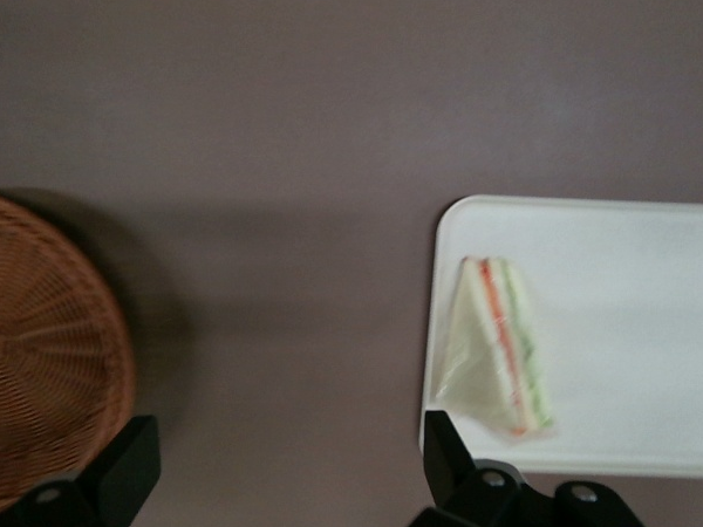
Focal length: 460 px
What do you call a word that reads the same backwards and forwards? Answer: A palindrome
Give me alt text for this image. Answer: A robot gripper above a table with a wrapped sandwich on a white tray and a brown wicker basket.
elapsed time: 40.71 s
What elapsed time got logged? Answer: 40.71 s
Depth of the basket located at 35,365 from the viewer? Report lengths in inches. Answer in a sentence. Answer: It's 16.5 in away.
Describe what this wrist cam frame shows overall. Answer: A wrapped triangular sandwich with orange and green filling sits on a white rectangular tray at the right. A round brown woven basket is partly visible at the left, on a plain grayish-brown surface. Black gripper parts show along the bottom edge.
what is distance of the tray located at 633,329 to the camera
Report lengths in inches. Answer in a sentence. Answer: That's 16.6 in.
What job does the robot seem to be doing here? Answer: Probably moving a sandwich between tray and basket
